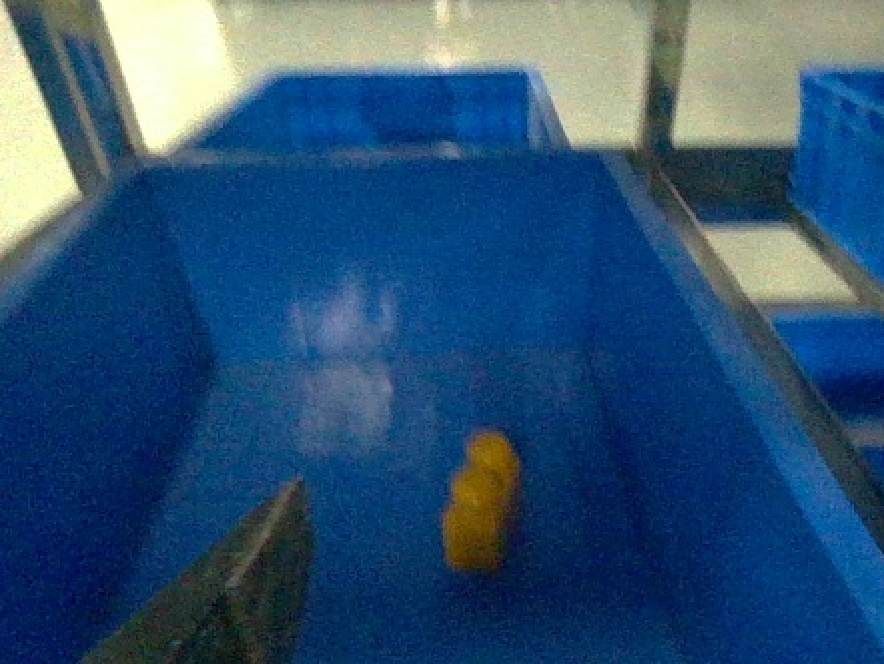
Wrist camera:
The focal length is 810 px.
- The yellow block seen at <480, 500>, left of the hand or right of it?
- It's left for the yellow block seen at <480, 500>.
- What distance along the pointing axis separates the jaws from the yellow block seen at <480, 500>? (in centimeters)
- The yellow block seen at <480, 500> is 26.2 cm ahead.
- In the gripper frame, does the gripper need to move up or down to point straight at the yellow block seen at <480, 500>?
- For pointing at the yellow block seen at <480, 500>, the required vertical shift in the gripper's frame is down.
